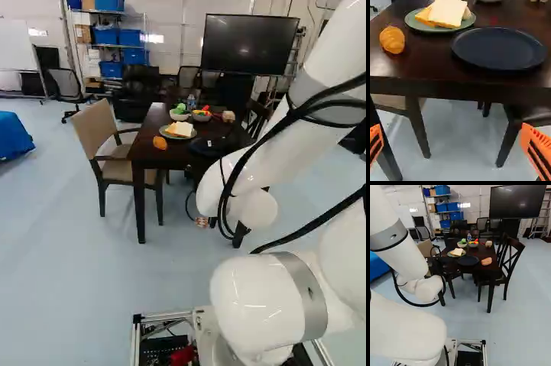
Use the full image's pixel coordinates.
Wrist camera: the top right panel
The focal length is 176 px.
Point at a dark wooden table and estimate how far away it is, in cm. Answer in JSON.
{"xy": [430, 57], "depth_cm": 46.3}
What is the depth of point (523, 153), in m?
1.039
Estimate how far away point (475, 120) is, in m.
1.216
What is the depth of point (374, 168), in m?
0.983
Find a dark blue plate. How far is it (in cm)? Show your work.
Position in the image: (501, 51)
Opposite edges: (451, 47), (545, 52)
Span in the image = sqrt((545 - 451)^2 + (52 - 47)^2) = 94 px
Real span ≈ 24.5 cm
Distance = focal length * real span / span in the image = 176 * 24.5 / 94 = 45.9 cm
